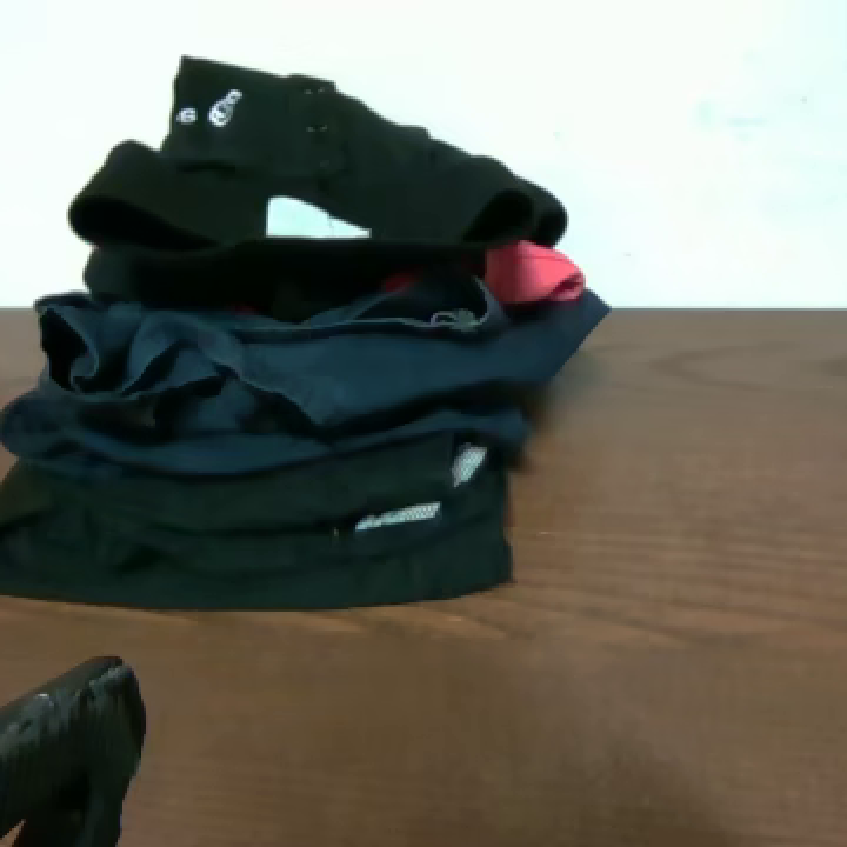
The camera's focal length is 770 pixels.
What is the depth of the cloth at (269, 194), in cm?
37.1
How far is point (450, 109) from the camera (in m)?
0.541
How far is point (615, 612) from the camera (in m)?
0.334
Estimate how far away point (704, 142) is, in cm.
53.8
